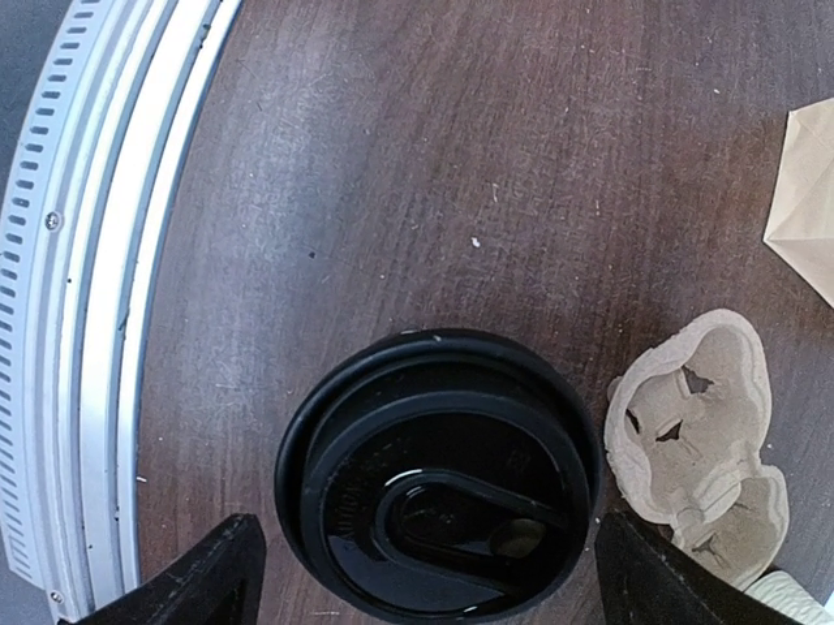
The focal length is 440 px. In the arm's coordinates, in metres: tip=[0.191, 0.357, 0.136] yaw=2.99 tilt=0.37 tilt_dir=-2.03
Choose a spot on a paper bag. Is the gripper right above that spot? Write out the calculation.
Paper bag: pixel (800, 224)
Where the gripper would land: (428, 538)
Offset right in the image ≈ 0.239 m
Offset up in the image ≈ 0.095 m
Image right, in the arm's axes = (cos(yaw), sin(yaw)) = (cos(2.99), sin(2.99)) = (-0.989, 0.151)
Image up, in the arm's axes = (-sin(yaw), cos(yaw)) = (-0.151, -0.989)
Move = offset right · image right + offset up · image up = 0.239 · (-0.989, 0.151) + 0.095 · (-0.151, -0.989) = (-0.251, -0.058) m
Target = tip + move = (0.191, 0.357) + (-0.251, -0.058) = (-0.060, 0.299) m
Distance to move = √((-0.251)² + (-0.058)²) = 0.258 m
Lined up (within 0.02 m)? 0.258 ≥ 0.02, so no
